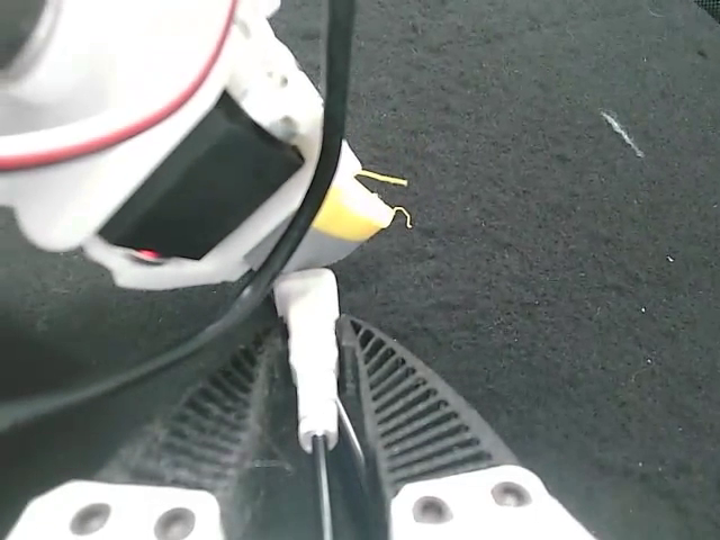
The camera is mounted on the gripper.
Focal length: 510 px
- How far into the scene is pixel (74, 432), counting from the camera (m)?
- Around 0.157 meters.
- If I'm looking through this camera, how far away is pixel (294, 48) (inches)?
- Around 10.1 inches.
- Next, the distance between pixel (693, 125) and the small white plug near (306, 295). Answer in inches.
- Around 12.1 inches.
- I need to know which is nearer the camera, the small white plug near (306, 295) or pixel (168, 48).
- Pixel (168, 48).
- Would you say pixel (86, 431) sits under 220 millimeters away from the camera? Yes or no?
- Yes.
